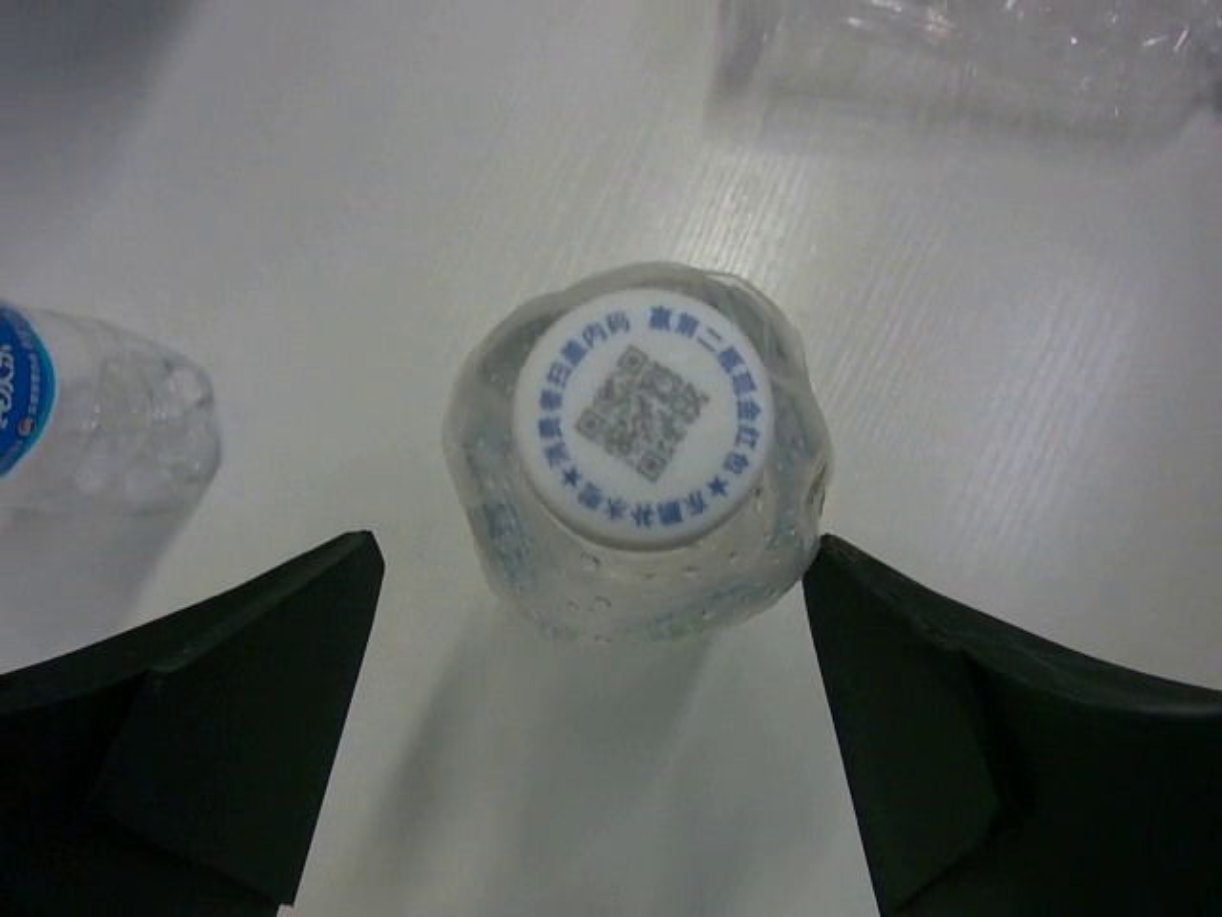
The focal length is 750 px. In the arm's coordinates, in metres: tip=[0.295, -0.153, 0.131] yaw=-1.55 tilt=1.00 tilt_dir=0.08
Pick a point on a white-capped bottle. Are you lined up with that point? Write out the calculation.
White-capped bottle: pixel (673, 524)
Going straight down, the gripper lands at: (633, 554)
Error right in the image ≈ 0.019 m
Error up in the image ≈ 0.003 m
Image right, in the arm's axes = (cos(yaw), sin(yaw)) = (cos(-1.55), sin(-1.55)) = (0.021, -1.000)
Image up, in the arm's axes = (-sin(yaw), cos(yaw)) = (1.000, 0.021)
Move = error right · image right + error up · image up = 0.019 · (0.021, -1.000) + 0.003 · (1.000, 0.021) = (0.003, -0.019) m
New position = tip + move = (0.295, -0.153) + (0.003, -0.019) = (0.298, -0.172) m
Length of the move = √(0.003² + (-0.019)²) = 0.019 m
Lined up (within 0.02 m)? 0.019 < 0.02, so yes
